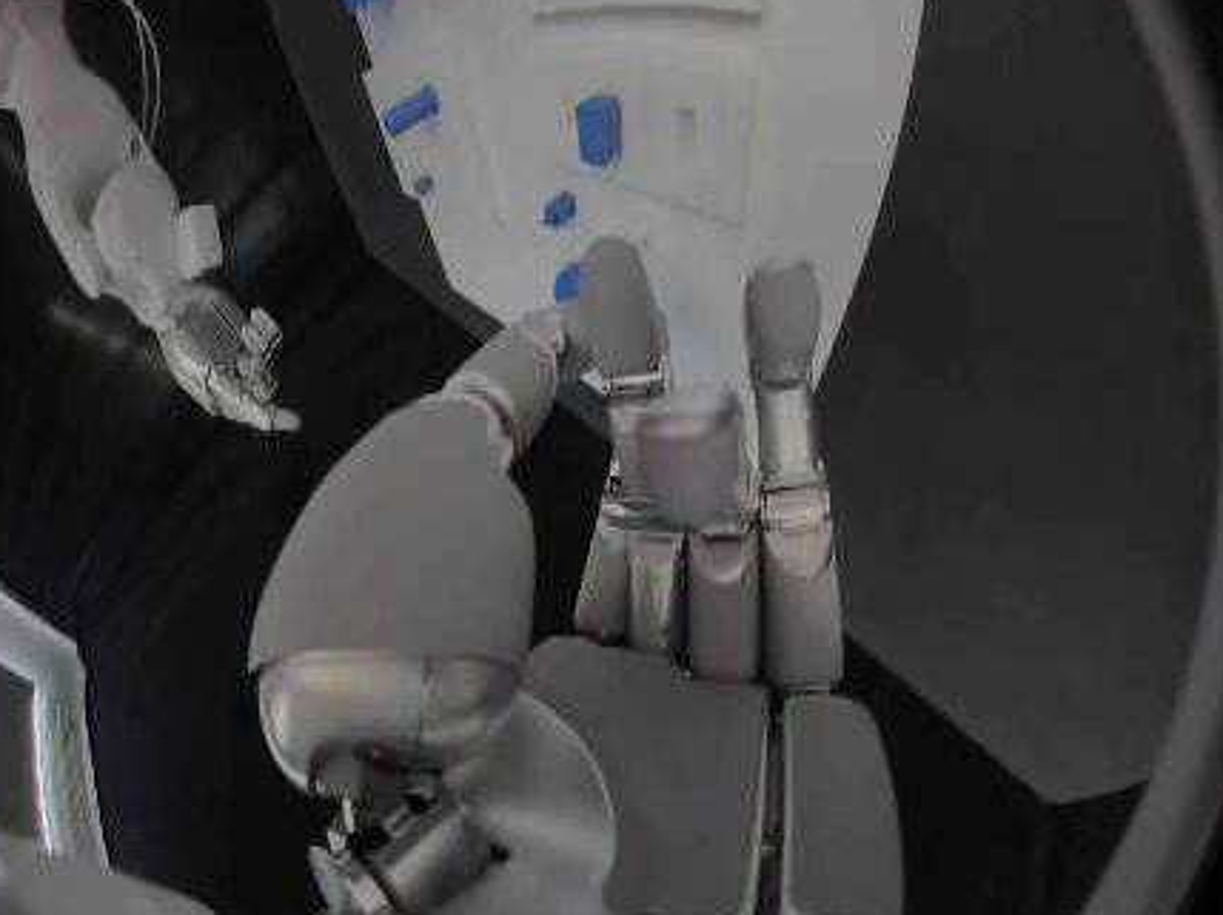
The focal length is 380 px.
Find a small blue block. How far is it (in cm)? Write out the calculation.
Position in the image: (597, 118)
Opposite edges: (598, 95), (598, 163)
Span in pixels = 163 - 95 = 68 px
True span ≈ 2.4 cm
Depth = focal length × true span / span in pixels = 380 × 2.4 / 68 = 13.4 cm
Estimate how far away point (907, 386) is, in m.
0.127
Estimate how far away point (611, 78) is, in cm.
13.7
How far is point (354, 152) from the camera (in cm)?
44.2
